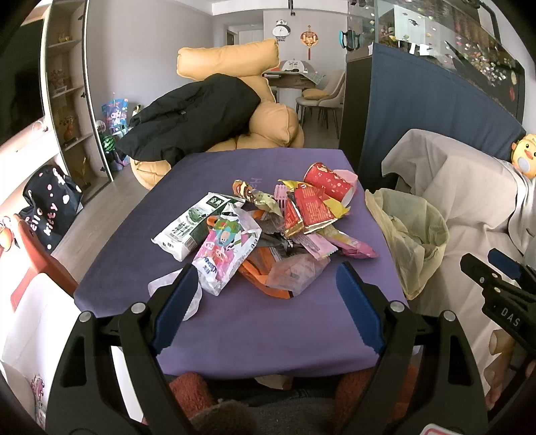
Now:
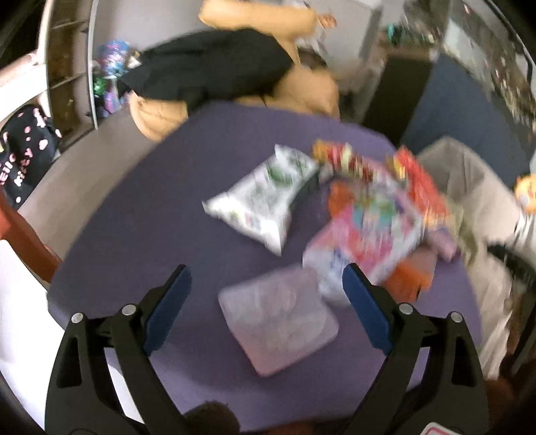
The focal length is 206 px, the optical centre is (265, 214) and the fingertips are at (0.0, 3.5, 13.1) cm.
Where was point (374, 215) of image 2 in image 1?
[226, 233]
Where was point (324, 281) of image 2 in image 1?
[203, 277]
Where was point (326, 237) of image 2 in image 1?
[201, 251]
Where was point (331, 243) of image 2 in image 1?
[203, 255]
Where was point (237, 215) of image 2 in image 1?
[164, 243]
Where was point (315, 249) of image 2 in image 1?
[195, 260]
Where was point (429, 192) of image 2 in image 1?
[309, 204]
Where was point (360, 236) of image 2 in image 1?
[218, 247]
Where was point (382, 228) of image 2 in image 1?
[230, 241]
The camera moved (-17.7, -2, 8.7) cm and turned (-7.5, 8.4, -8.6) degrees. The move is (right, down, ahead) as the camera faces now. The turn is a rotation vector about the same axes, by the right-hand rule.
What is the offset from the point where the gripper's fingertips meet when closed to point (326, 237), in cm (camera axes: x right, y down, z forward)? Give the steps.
Same point in image 1: (201, 251)
Lens distortion: small
With the camera's turn undone = (201, 251) rotated by (7.5, -8.4, 8.6) degrees = (164, 212)
Shift in x = 164 - 326 = -162 px
Pixels from centre = 164 - 265 = -101 px
Depth = (focal length · move right - pixels from centre · move ahead) / shift = (206 · (-17.7) - (-101) · 8.7) / (-162) = (-3646.2 - (-878.7)) / (-162) = -2767.5 / (-162) = 17.1 cm
Right of the camera ≈ 5.2 cm
Down from the camera ≈ 2.0 cm
Offset = (right, down, depth) - fingertips = (5.2, 2.0, 17.1) - (0.0, 3.5, 13.1) = (5.2, -1.5, 4.0) cm
Between the fingers? no
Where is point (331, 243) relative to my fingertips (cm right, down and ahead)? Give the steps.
Same point in image 1: (203, 255)
Lens distortion: small
With the camera's turn undone = (203, 255) rotated by (7.5, -8.4, 8.6) degrees = (166, 217)
Shift in x = 166 - 331 = -165 px
Pixels from centre = 166 - 265 = -99 px
Depth = (focal length · move right - pixels from centre · move ahead) / shift = (206 · (-17.7) - (-99) · 8.7) / (-165) = (-3646.2 - (-861.3)) / (-165) = -2784.9 / (-165) = 16.9 cm
Right of the camera ≈ 5.6 cm
Down from the camera ≈ 2.5 cm
Offset = (right, down, depth) - fingertips = (5.6, 2.5, 16.9) - (0.0, 3.5, 13.1) = (5.6, -1.0, 3.8) cm
Between the fingers? no
